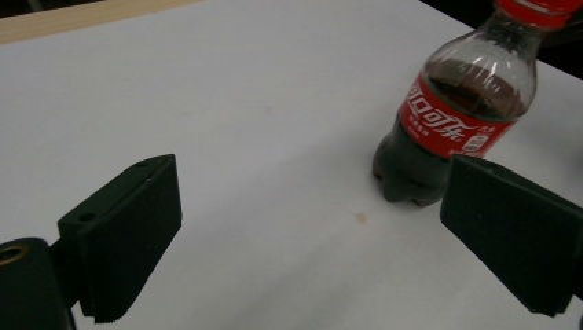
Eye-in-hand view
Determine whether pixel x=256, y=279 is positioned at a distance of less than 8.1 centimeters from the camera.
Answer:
nope
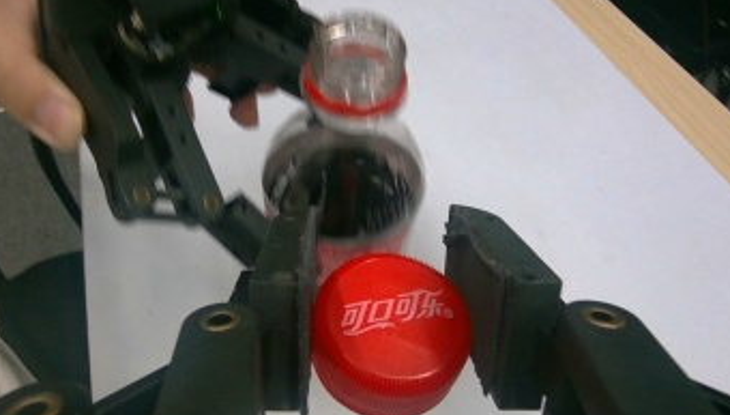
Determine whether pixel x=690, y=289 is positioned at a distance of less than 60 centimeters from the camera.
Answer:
yep
